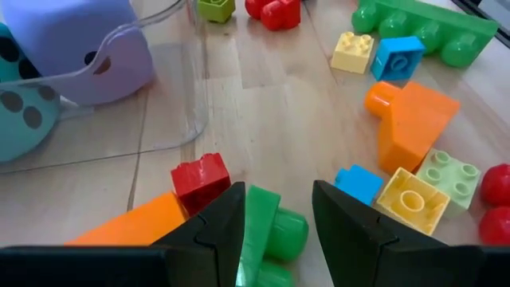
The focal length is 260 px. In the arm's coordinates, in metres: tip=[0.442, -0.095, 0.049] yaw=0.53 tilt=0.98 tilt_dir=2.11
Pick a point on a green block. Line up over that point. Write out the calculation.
Green block: at (267, 231)
Spot straight below the gripper: (278, 221)
Error right in the image: about -0.006 m
Error up in the image: about -0.007 m
Image right, in the arm's axes = (cos(yaw), sin(yaw)) = (cos(0.53), sin(0.53)) = (0.863, 0.506)
Image up, in the arm's axes = (-sin(yaw), cos(yaw)) = (-0.506, 0.863)
Move = error right * image right + error up * image up = -0.006 * (0.863, 0.506) + (-0.007) * (-0.506, 0.863) = (-0.002, -0.009) m
New position = tip + move = (0.442, -0.095) + (-0.002, -0.009) = (0.440, -0.104) m
Length of the move = sqrt((-0.002)^2 + (-0.009)^2) = 0.009 m
Lined up before the move (within 0.02 m)? 0.009 < 0.02, so yes
